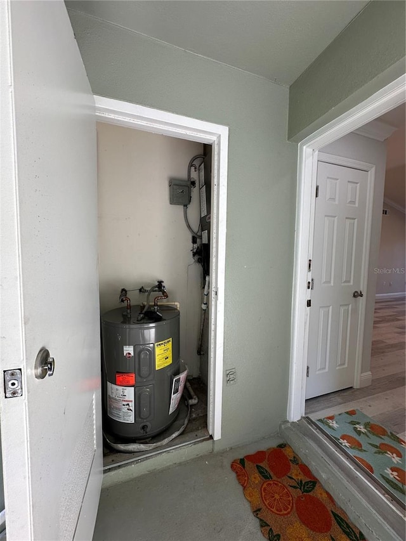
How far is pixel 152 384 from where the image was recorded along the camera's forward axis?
1410 millimetres

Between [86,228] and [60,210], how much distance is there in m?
0.28

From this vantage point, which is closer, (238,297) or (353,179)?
(238,297)

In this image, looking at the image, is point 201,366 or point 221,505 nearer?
point 221,505

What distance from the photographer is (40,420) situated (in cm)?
52

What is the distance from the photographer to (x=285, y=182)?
1520 mm

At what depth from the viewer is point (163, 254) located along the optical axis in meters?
2.00

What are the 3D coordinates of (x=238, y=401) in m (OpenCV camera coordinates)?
(0.25, 0.92, 1.53)

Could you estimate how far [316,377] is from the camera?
79.0 inches

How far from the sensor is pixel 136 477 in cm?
132

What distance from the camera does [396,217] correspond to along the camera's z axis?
5.00 m

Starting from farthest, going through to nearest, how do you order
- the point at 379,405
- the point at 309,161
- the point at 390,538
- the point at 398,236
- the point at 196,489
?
the point at 398,236 > the point at 379,405 > the point at 309,161 > the point at 196,489 > the point at 390,538

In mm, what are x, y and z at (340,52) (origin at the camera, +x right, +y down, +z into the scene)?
(708, -1125, 1122)

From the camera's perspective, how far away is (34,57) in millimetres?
500

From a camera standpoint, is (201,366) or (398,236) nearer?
(201,366)

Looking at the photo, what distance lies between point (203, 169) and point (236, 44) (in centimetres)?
86

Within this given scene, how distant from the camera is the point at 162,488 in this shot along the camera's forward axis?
126cm

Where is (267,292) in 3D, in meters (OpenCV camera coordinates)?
(0.46, 0.16, 1.55)

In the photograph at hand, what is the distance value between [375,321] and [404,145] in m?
3.01

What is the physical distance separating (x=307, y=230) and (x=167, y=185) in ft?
4.08

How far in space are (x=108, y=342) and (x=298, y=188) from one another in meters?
1.66

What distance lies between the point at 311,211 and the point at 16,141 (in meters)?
1.62

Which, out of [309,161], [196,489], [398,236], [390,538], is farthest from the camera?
[398,236]
